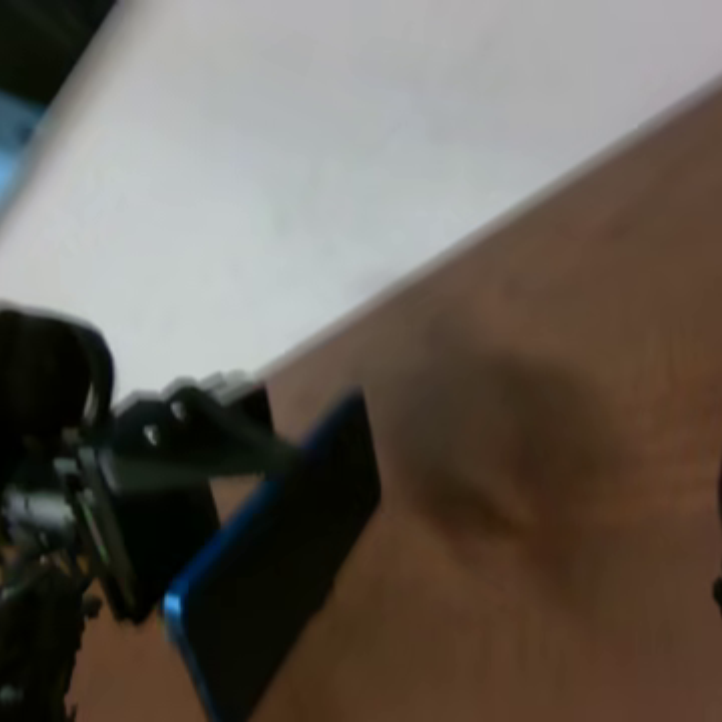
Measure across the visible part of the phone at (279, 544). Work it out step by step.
Physical size ≈ 13.9 cm
Edges: (192, 677), (366, 412)
Size in pixels = sqrt((366 - 192)^2 + (677 - 412)^2) = 317 px
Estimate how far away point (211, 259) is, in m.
0.75
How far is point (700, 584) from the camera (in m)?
0.32
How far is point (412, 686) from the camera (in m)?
0.41
